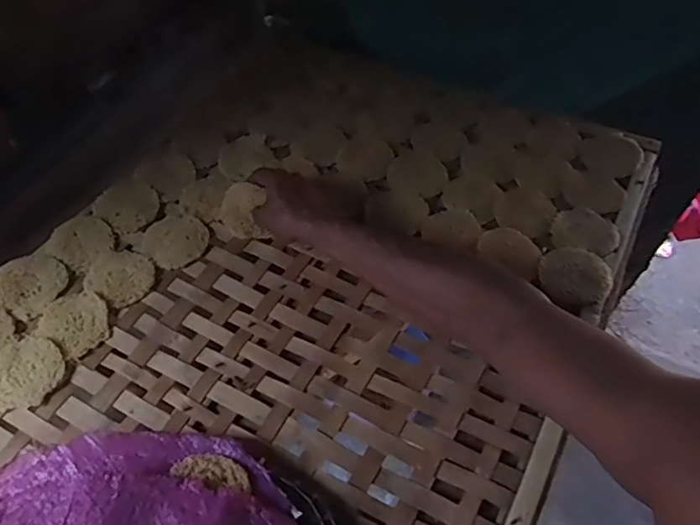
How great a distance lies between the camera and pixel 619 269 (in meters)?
0.636

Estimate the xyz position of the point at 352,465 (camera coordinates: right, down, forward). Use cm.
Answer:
(0.2, 19.1, 52.3)

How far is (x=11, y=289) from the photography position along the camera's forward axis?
62.3 centimetres

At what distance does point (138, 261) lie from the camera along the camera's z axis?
652 millimetres

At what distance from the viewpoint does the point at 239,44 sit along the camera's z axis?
113.5cm

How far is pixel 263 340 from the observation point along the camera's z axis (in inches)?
23.74

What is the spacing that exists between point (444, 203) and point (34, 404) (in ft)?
1.673

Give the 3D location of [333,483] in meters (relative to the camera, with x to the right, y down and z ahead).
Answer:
(-0.015, 0.204, 0.511)

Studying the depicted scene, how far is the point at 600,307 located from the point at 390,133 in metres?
0.368

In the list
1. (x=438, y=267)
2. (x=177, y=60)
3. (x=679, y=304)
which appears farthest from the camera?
(x=679, y=304)

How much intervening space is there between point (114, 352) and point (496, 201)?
1.586ft

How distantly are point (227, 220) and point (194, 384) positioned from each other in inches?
8.40

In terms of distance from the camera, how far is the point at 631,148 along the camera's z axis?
73.7 cm

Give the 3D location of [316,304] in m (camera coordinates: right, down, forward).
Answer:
(-0.038, 0.047, 0.629)

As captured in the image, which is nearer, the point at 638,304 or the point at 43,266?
the point at 43,266

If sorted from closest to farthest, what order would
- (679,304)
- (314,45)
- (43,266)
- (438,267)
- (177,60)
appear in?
(438,267), (43,266), (314,45), (177,60), (679,304)

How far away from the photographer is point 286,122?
0.789 metres

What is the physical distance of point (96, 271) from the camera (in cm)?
64.7

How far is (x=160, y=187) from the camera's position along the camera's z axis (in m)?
0.722

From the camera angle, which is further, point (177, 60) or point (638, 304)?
point (638, 304)

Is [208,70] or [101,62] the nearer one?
[101,62]

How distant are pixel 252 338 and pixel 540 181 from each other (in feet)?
1.365

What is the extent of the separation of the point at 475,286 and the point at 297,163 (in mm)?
373
